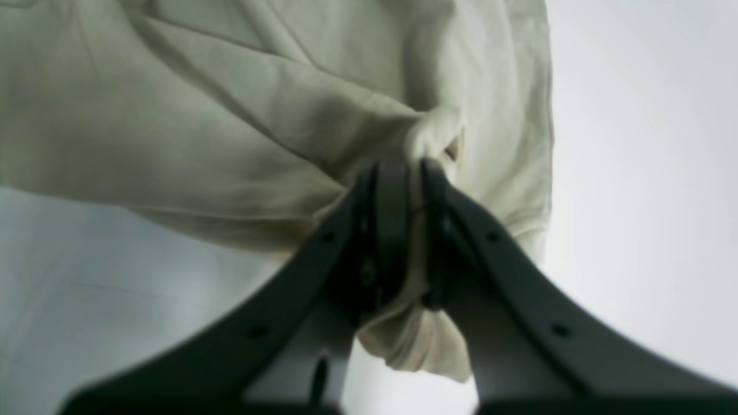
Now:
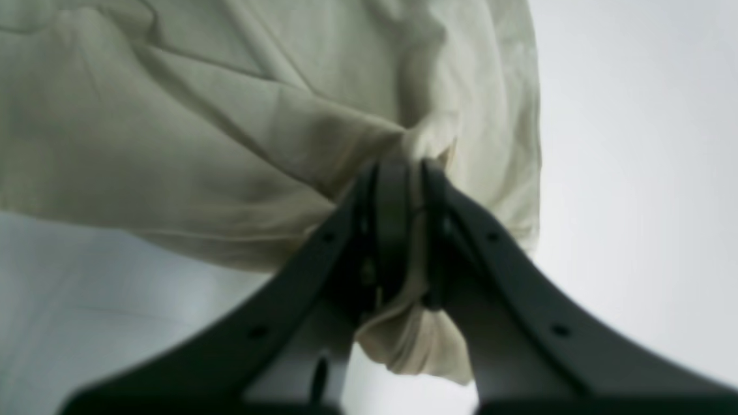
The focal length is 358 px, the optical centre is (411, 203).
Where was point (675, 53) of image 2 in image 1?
[691, 33]
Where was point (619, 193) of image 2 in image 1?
[630, 177]
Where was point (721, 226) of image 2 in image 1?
[734, 212]
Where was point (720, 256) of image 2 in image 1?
[732, 243]
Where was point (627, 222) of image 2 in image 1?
[638, 207]
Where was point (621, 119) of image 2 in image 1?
[634, 100]
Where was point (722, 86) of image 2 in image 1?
out of view
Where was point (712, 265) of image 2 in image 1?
[725, 252]
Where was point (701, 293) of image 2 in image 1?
[713, 280]
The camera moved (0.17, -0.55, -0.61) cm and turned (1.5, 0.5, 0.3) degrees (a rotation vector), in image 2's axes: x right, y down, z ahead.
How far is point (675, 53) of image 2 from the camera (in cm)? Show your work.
Match in image 1: (691, 33)
Lens distortion: small
Without the rotation = (691, 33) rotated by (-1.5, -0.5, -0.3) degrees = (682, 44)
Disparity in y = 44 - 53 = -9 px, too small to triangulate
Depth: about 28.9 cm
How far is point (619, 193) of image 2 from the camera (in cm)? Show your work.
Match in image 1: (630, 177)
Lens distortion: small
Without the rotation = (630, 177) rotated by (-1.5, -0.5, -0.3) degrees = (625, 185)
Disparity in y = 185 - 193 = -8 px, too small to triangulate
Depth: about 26.6 cm
